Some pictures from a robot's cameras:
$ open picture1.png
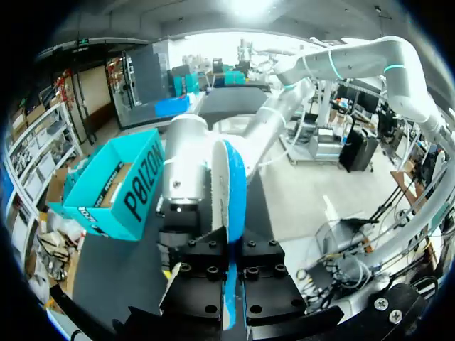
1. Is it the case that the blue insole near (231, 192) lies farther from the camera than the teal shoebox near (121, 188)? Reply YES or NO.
NO.
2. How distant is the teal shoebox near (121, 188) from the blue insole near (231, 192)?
34.5 cm.
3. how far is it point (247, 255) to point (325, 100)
216.6 cm.
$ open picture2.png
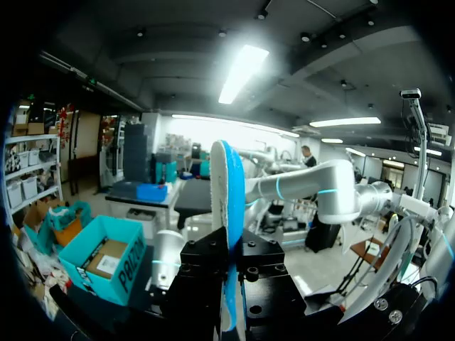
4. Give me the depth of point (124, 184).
129.4 cm.
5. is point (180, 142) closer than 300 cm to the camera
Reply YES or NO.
NO.
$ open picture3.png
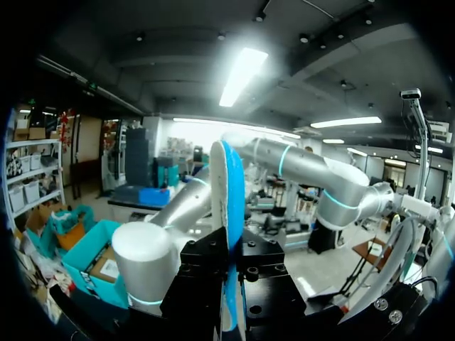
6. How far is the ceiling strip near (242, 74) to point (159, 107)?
439.3 cm.
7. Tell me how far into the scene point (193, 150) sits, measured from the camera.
536.9 cm.
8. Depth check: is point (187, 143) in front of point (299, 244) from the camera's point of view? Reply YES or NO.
NO.
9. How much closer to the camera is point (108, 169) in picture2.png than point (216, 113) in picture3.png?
193.7 cm.
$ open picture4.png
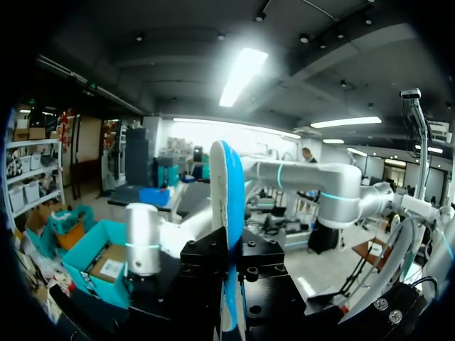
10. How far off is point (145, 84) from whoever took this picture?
326.5 cm.
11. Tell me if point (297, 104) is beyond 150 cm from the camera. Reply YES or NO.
YES.
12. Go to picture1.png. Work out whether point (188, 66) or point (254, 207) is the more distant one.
Point (188, 66).
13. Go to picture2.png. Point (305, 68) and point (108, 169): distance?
497.1 cm.
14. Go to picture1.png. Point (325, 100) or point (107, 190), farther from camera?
Point (325, 100).
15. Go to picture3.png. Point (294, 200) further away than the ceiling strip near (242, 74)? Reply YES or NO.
YES.
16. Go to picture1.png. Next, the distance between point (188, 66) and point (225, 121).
98.0 cm.
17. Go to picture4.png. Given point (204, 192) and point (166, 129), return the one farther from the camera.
Point (166, 129).
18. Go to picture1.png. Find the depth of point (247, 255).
7.4 cm.
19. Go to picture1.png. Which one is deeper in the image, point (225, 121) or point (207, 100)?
Point (207, 100).
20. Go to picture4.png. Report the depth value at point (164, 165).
184.6 cm.
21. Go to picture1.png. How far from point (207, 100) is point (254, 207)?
136.3 cm.
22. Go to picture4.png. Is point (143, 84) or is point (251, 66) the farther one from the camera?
Point (143, 84).
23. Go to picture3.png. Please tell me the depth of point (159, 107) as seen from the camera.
478.1 cm.
